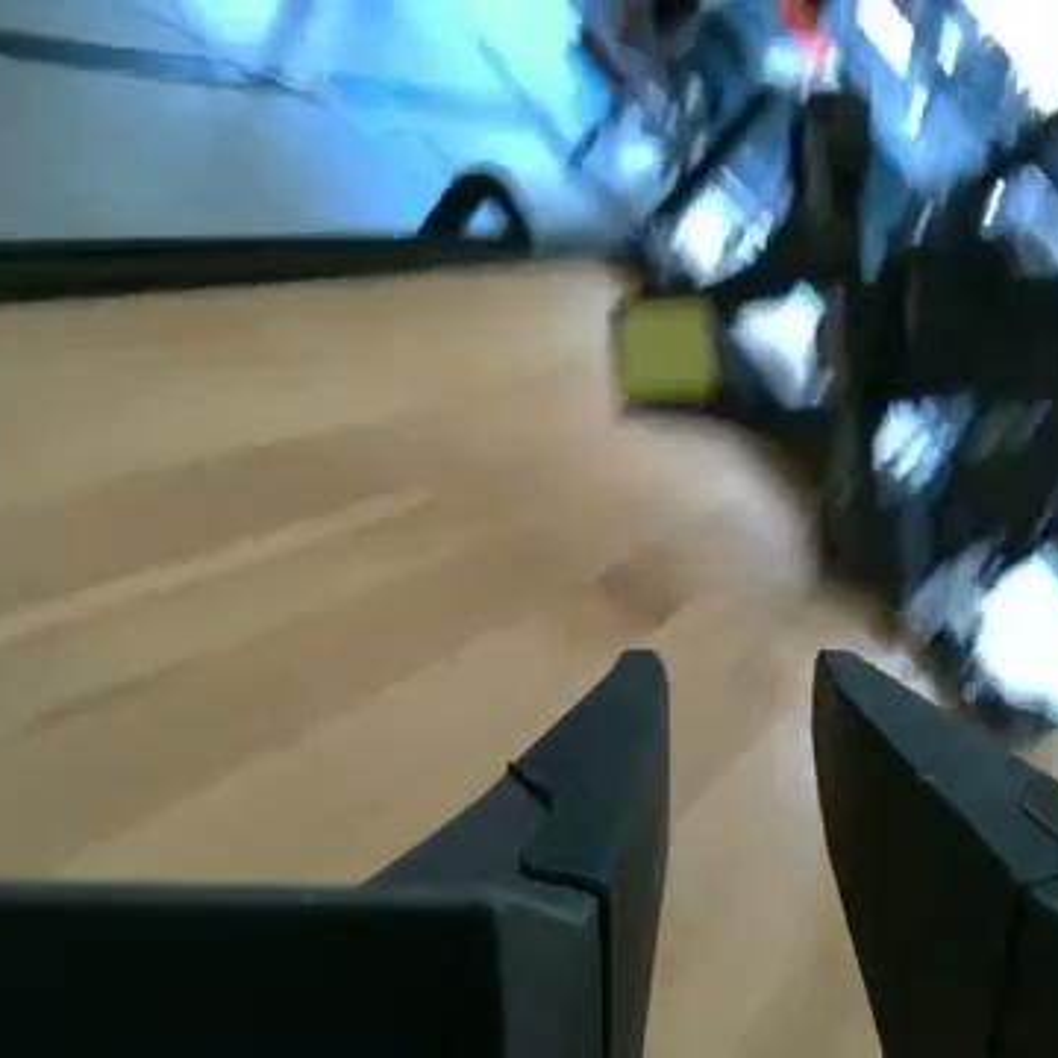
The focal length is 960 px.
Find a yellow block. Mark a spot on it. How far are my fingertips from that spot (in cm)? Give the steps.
Where the fingertips would meet: pixel (724, 705), depth ~ 11.0 cm
Yellow block: pixel (665, 327), depth ~ 34.2 cm
Ahead = object depth - fingertip depth = 34.2 - 11.0 = 23.2 cm
Right of the fingertips ~ 0.0 cm
Down from the fingertips ~ -9.5 cm
Straight-line distance = sqrt(ahead**2 + right**2 + down**2) = sqrt(23.2**2 + 0.0**2 + (-9.5)**2) = 25.1 cm
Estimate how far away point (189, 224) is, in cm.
172.3
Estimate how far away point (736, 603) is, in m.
0.668
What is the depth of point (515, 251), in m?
0.711
